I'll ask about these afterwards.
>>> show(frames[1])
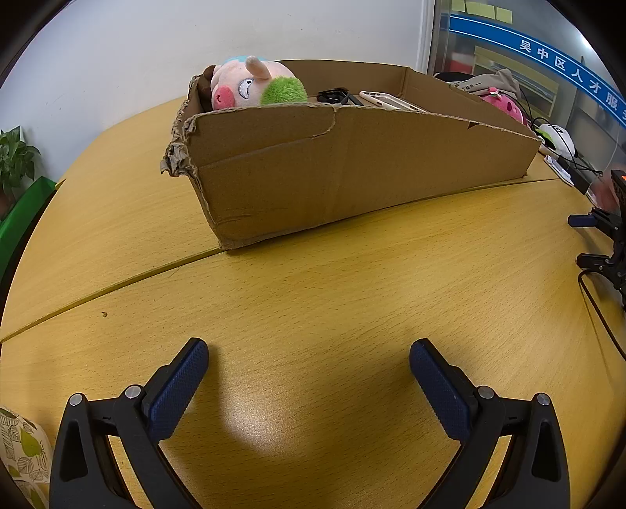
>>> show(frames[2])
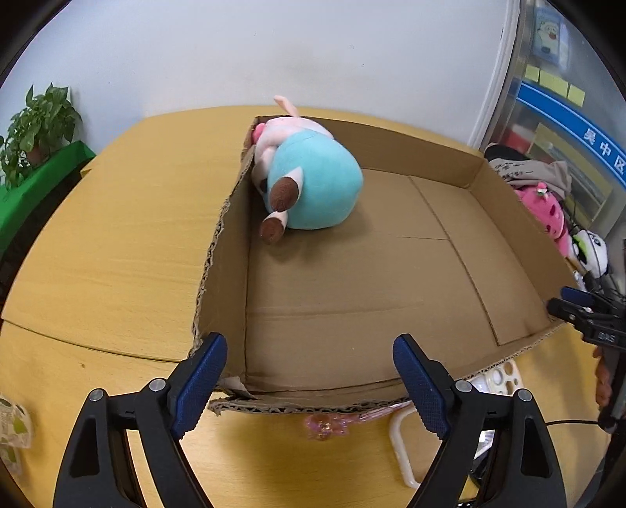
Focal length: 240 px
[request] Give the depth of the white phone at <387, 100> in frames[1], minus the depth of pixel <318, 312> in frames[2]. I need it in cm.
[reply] 13.2 centimeters
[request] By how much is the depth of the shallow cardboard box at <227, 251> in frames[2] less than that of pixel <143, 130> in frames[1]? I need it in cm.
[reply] 20.0 centimeters
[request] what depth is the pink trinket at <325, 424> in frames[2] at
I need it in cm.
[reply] ~14.1 centimeters
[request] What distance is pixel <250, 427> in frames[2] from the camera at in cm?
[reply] ~13.8 centimeters
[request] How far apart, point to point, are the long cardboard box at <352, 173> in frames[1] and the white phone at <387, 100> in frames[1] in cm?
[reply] ~33.3 centimeters
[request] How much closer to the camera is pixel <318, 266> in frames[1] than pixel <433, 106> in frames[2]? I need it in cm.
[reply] 51.7 centimeters
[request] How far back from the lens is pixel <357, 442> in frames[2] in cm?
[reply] ~13.8 centimeters
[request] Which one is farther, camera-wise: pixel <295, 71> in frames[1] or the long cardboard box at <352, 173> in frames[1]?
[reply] pixel <295, 71> in frames[1]
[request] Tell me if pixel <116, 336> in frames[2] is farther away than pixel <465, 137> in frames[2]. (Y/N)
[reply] N
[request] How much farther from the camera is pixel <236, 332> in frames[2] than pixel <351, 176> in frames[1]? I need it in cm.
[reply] 2.9 centimeters
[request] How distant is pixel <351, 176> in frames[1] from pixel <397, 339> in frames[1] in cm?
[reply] ~9.0 centimeters
